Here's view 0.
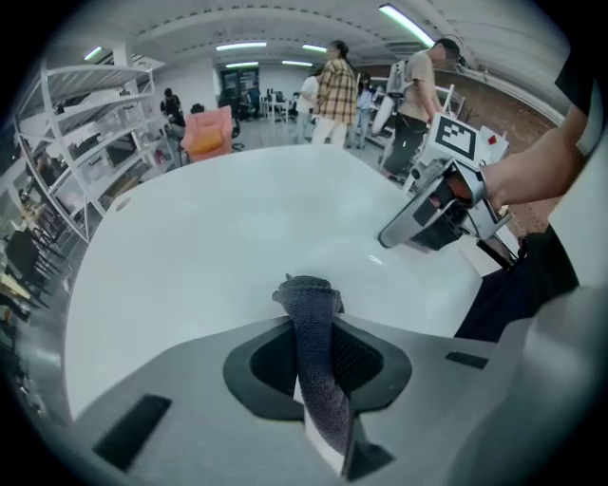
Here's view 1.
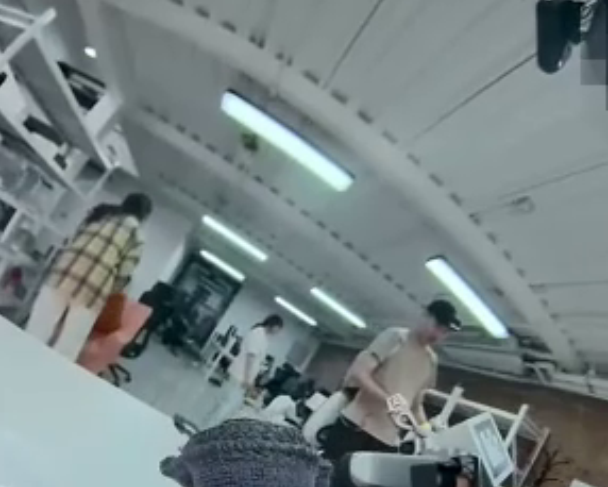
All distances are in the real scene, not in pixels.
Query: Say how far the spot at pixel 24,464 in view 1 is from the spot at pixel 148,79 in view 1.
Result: about 427.2 cm
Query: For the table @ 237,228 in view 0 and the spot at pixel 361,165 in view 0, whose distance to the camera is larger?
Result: the spot at pixel 361,165 in view 0
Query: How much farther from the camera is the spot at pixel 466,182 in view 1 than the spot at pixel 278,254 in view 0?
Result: 244.7 cm
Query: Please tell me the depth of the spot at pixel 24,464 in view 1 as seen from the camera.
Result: about 23.1 cm
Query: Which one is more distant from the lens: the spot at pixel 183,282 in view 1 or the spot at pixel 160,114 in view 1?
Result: the spot at pixel 183,282 in view 1
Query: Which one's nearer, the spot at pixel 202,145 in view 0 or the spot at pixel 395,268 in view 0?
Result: the spot at pixel 395,268 in view 0
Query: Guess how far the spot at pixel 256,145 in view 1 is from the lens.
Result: about 308.0 cm
